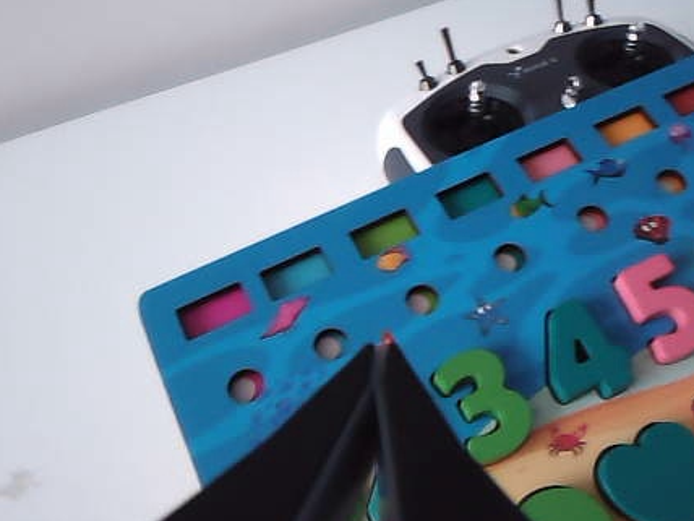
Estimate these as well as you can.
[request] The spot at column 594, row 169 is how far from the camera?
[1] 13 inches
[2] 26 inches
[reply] [1]
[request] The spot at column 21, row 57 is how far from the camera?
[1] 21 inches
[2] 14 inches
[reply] [1]
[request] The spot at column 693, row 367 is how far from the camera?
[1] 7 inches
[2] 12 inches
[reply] [2]
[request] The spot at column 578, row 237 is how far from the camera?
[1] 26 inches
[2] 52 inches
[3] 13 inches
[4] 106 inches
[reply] [3]
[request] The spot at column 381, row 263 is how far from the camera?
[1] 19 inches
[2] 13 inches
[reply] [2]
